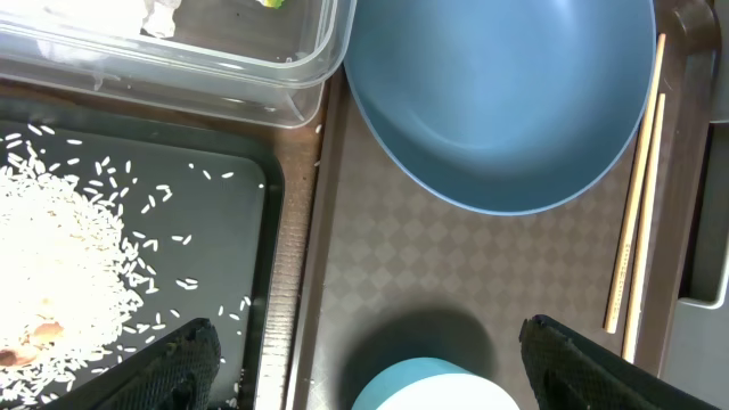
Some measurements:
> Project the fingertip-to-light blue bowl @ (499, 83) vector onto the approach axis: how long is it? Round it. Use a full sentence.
Projected onto the approach axis, the distance from the fingertips to the light blue bowl @ (499, 83) comes to 20 centimeters.
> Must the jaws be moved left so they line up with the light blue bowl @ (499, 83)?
No
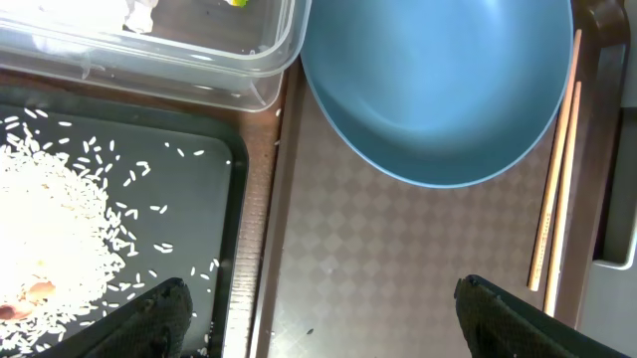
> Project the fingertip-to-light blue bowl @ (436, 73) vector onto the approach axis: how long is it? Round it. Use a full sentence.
Projected onto the approach axis, the distance from the fingertips to the light blue bowl comes to 20 centimeters.
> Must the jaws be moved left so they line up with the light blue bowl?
No
